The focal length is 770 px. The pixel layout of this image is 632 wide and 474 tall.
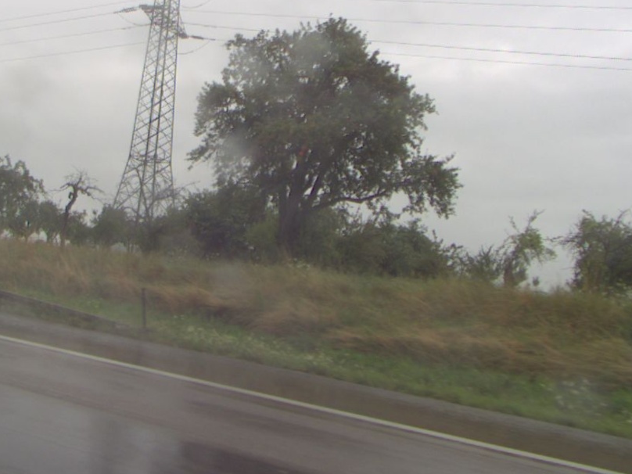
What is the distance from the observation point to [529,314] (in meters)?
18.0

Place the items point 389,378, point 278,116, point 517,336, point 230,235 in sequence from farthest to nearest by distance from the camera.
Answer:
point 230,235 → point 278,116 → point 517,336 → point 389,378

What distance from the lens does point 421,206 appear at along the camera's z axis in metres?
42.9

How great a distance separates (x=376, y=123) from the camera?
36.3 metres

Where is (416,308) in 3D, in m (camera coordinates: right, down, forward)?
(2.22, 1.59, 18.36)

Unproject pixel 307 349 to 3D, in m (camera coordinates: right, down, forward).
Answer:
(-0.21, 2.33, 16.85)

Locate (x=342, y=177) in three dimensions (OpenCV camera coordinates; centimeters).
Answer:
(141, -328, 4571)

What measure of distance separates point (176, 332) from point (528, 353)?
276 inches

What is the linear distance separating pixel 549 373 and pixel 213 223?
50.0 metres

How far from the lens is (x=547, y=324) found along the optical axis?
17407mm

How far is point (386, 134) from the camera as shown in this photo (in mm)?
33799

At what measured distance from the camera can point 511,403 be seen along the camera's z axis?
12895 mm

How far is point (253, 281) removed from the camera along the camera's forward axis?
19785 mm

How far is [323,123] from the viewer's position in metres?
33.8

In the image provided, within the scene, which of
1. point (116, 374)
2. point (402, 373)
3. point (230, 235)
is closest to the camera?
point (116, 374)

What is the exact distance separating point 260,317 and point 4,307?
596cm

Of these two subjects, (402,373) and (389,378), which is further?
(402,373)

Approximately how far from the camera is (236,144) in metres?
40.3

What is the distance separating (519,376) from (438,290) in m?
3.83

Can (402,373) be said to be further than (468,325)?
No

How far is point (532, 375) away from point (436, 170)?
25.5 metres

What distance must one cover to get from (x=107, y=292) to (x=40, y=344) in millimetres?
8401

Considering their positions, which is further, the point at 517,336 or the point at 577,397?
the point at 517,336
